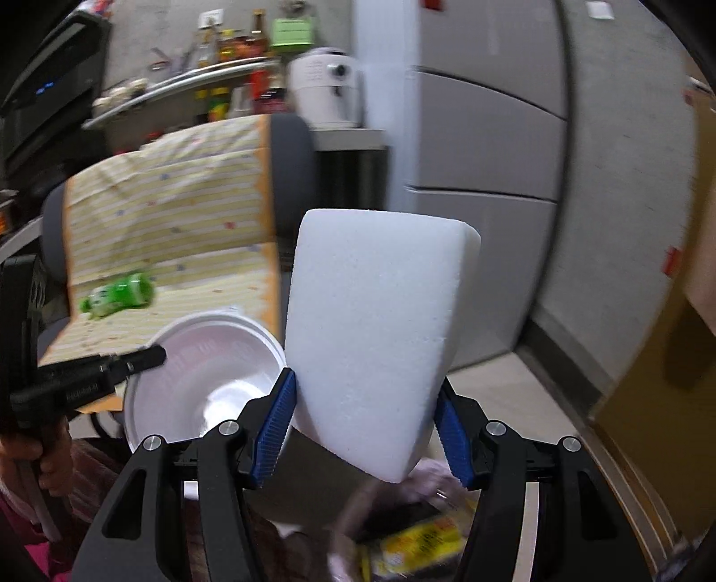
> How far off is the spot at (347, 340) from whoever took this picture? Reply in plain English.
Roughly 0.103 m from the viewpoint.
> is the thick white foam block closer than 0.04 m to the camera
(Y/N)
N
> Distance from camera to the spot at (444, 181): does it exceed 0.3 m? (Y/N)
Y
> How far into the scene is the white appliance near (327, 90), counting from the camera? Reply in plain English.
About 0.623 m.
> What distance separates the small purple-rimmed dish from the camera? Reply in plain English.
I can't find the small purple-rimmed dish in this picture.
